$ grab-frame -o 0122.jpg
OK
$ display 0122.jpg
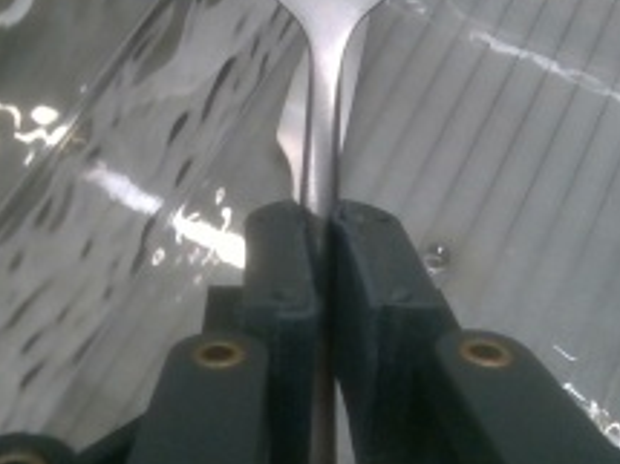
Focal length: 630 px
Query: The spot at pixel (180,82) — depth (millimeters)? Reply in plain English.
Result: The spot at pixel (180,82) is at a depth of 148 millimeters.
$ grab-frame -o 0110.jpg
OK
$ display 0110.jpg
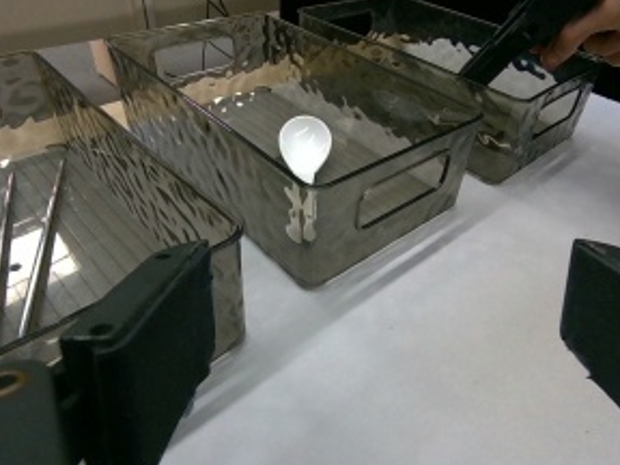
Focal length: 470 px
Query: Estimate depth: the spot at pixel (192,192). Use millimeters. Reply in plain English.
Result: From where the picture was taken, the spot at pixel (192,192) is about 233 millimeters away.
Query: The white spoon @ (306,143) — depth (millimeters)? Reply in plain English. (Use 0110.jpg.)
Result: The distance from the camera to the white spoon @ (306,143) comes out to 379 millimeters.
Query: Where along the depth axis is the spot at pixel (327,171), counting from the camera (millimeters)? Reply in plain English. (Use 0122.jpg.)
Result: The range from the camera to the spot at pixel (327,171) is 91 millimeters.
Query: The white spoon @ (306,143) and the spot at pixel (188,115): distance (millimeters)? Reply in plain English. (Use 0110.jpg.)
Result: A straight line from the white spoon @ (306,143) to the spot at pixel (188,115) would be 102 millimeters long.
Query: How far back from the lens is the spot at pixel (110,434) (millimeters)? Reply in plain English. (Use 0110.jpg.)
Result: From where the picture was taken, the spot at pixel (110,434) is about 67 millimeters away.
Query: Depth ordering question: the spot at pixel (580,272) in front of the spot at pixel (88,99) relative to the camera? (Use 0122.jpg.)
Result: no
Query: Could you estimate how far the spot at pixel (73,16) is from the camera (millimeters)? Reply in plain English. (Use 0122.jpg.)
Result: The z-distance from the camera to the spot at pixel (73,16) is 164 millimeters.
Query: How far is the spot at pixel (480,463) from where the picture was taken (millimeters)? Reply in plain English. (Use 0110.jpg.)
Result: The z-distance from the camera to the spot at pixel (480,463) is 203 millimeters.
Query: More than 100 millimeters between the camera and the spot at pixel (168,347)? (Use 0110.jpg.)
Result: no
